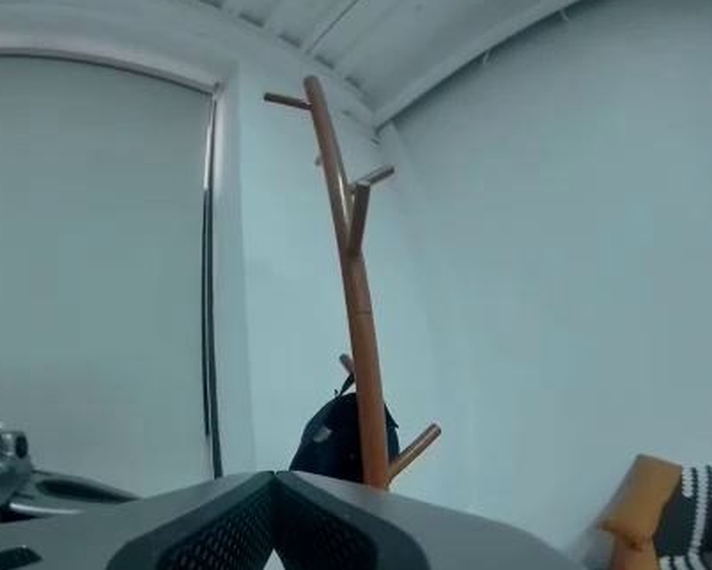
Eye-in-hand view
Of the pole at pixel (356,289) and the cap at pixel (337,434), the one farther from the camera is the pole.
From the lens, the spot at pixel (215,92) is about 1.05 m away.
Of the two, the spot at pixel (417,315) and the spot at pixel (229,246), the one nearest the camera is the spot at pixel (229,246).
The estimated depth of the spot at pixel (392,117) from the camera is 1.65 m.
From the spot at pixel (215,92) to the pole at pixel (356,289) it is 1.33 m.
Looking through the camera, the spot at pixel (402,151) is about 1.56 m away.
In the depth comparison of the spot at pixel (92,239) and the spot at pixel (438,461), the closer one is the spot at pixel (92,239).
